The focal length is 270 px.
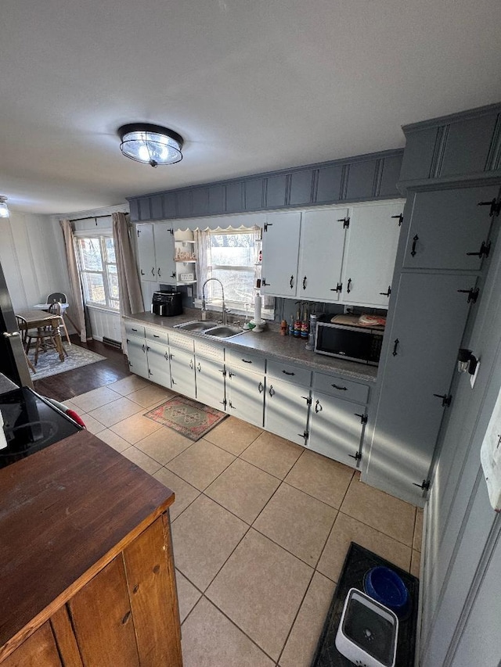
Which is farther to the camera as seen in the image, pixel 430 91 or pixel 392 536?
pixel 392 536

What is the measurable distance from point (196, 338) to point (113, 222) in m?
2.59

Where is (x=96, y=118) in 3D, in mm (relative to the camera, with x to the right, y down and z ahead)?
(-830, -1162, 1462)

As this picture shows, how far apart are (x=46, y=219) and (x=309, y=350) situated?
5876 mm

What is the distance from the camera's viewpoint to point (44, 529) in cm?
74

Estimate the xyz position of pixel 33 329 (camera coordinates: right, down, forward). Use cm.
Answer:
(-383, -7, 477)

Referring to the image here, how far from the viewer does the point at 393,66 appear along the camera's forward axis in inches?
41.5

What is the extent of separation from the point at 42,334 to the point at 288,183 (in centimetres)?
444

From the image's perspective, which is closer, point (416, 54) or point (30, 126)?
point (416, 54)

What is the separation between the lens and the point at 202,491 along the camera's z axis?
2.04 m

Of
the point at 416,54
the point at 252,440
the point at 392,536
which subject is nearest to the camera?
the point at 416,54

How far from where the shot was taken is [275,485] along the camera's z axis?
2.11 meters

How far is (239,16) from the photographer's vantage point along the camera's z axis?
2.77 ft

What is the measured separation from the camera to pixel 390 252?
1.99m

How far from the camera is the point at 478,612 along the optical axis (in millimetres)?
683

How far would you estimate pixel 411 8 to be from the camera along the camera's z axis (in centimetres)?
81

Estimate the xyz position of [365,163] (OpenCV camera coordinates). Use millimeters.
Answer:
(846, -1252, 1997)

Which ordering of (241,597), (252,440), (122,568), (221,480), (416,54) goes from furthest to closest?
1. (252,440)
2. (221,480)
3. (241,597)
4. (416,54)
5. (122,568)

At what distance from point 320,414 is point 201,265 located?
7.64ft

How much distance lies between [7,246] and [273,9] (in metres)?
6.05

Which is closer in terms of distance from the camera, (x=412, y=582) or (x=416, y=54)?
(x=416, y=54)

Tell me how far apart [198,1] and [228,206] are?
1.96 metres

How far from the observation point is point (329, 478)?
7.18 feet
